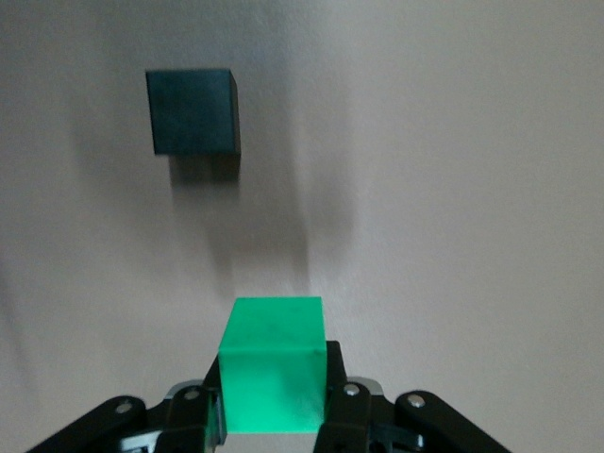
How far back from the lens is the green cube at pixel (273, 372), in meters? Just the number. 0.120
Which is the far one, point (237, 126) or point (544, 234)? point (544, 234)
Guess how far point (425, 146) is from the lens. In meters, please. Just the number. 0.199
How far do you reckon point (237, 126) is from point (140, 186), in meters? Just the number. 0.063
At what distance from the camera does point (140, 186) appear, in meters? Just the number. 0.189
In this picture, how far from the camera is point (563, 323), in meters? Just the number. 0.227
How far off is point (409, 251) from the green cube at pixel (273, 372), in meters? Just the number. 0.119
